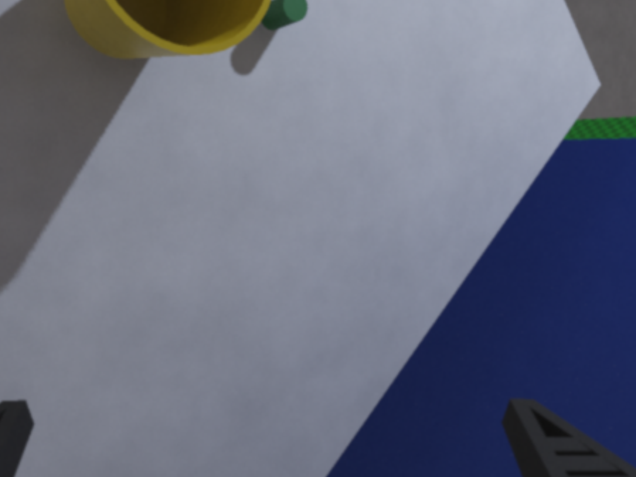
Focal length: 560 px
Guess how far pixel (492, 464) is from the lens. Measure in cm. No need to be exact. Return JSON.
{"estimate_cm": 44}

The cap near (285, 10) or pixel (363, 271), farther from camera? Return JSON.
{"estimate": "pixel (363, 271)"}

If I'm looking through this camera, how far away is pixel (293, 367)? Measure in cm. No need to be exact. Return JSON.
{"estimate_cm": 39}

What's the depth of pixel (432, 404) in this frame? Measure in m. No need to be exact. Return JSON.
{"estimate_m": 0.51}

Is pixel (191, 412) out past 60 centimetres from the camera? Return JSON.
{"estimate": false}

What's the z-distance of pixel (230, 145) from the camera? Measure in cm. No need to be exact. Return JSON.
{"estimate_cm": 34}

